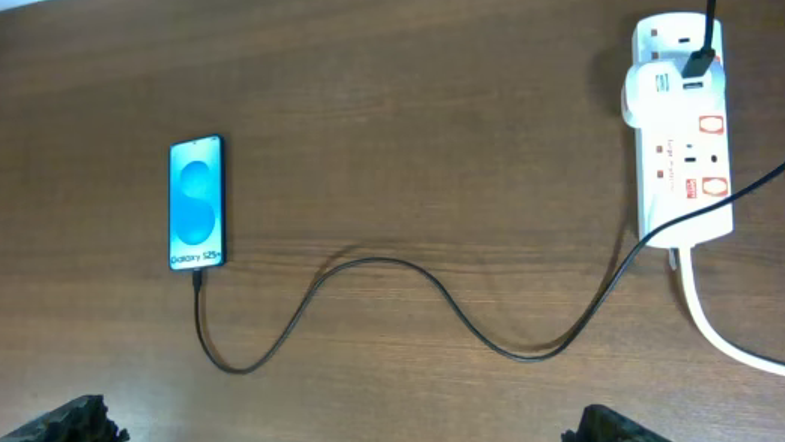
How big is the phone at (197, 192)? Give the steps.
Real size ≈ 15.8 cm
Endpoints: (197, 139), (197, 268)
Apparent size = 268 - 139 = 129 px
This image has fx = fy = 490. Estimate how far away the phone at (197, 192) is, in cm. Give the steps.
Distance = focal length * real size / apparent size = 490 * 15.8 / 129 = 60.0 cm
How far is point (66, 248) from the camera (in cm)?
64.1
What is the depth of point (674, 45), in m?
0.430
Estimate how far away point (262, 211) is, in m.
0.559
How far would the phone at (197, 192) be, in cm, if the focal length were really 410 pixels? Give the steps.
Distance = focal length * real size / apparent size = 410 * 15.8 / 129 = 50.2 cm
